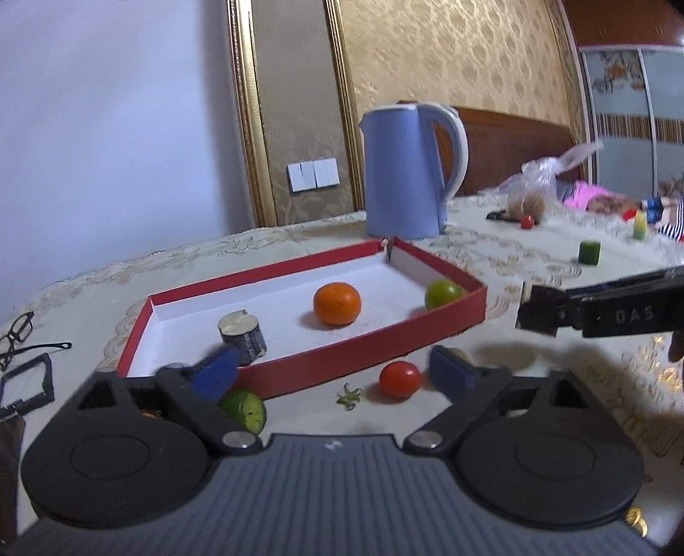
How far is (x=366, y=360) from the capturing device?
0.739ft

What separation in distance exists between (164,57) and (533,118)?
6.794 feet

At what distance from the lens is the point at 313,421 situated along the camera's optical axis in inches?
7.39

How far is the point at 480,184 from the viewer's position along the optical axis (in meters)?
1.346

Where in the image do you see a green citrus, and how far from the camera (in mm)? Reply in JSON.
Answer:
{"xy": [443, 294], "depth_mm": 268}

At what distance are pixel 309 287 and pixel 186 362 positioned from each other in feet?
0.565

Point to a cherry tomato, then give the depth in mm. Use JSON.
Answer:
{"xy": [400, 380], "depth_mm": 192}

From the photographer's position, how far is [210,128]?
2.991 ft

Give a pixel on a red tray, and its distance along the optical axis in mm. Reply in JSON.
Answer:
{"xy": [368, 342], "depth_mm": 219}

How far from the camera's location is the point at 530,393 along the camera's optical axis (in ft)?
0.249

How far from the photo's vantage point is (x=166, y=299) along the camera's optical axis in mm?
340

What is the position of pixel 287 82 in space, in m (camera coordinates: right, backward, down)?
(-0.148, -0.901, -0.610)

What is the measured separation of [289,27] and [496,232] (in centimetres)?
93.5

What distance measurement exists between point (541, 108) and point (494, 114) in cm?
74.0

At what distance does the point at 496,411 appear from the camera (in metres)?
0.072

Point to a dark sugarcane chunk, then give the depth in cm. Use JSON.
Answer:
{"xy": [242, 337], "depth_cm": 24.1}

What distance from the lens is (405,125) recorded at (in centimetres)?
47.6

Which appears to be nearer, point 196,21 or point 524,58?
point 196,21

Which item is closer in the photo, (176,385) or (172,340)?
(176,385)

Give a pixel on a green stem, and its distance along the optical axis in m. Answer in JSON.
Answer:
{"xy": [349, 396], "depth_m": 0.202}

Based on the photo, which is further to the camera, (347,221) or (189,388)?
(347,221)

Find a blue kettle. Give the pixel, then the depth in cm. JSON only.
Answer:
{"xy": [406, 171], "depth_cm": 49.7}

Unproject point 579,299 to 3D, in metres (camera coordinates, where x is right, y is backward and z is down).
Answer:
(0.138, -0.139, 0.016)
